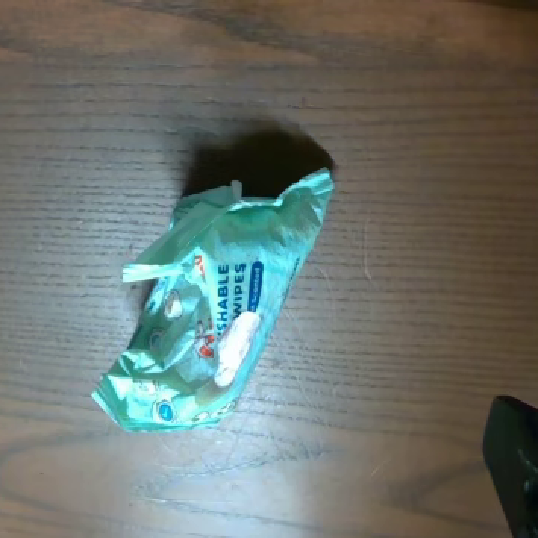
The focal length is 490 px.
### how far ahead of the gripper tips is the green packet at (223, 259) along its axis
2.8in.

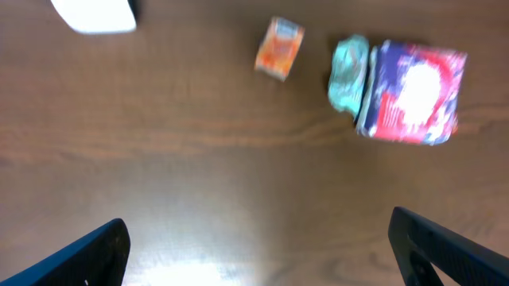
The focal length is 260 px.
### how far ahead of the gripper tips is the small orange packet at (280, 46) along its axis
12.9in.

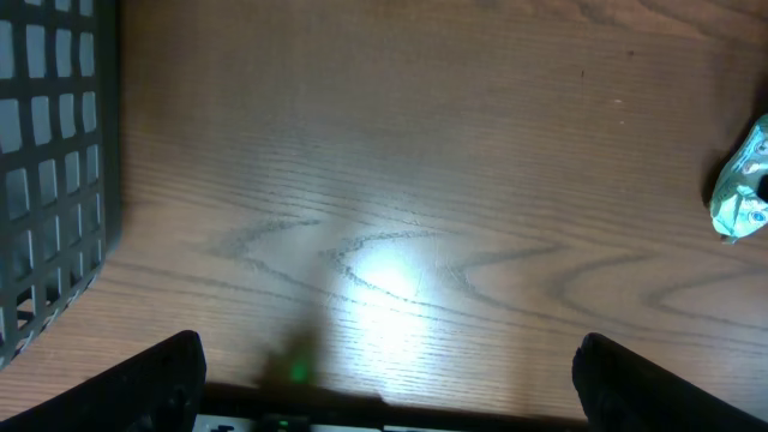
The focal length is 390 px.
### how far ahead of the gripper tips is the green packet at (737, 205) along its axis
8.0in.

